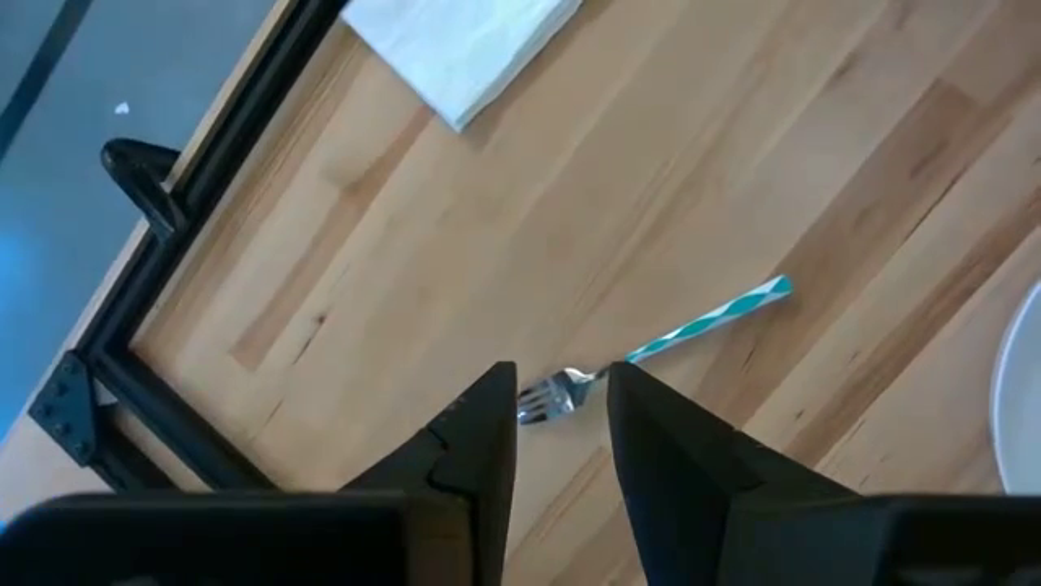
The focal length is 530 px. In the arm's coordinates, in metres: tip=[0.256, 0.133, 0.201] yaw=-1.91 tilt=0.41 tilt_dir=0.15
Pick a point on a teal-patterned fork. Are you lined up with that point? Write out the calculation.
Teal-patterned fork: at (550, 399)
Going straight down, the gripper lands at: (613, 332)
Gap right in the image ≈ -0.038 m
Gap up in the image ≈ -0.041 m
Image right, in the arm's axes = (cos(yaw), sin(yaw)) = (cos(-1.91), sin(-1.91)) = (-0.333, -0.943)
Image up, in the arm's axes = (-sin(yaw), cos(yaw)) = (0.943, -0.333)
Move = gap right × image right + gap up × image up = -0.038 × (-0.333, -0.943) + (-0.041) × (0.943, -0.333) = (-0.026, 0.049) m
New position = tip + move = (0.256, 0.133) + (-0.026, 0.049) = (0.230, 0.182) m
Distance to move = √((-0.026)² + 0.049²) = 0.055 m
Lined up (within 0.02 m)? 0.055 ≥ 0.02, so no
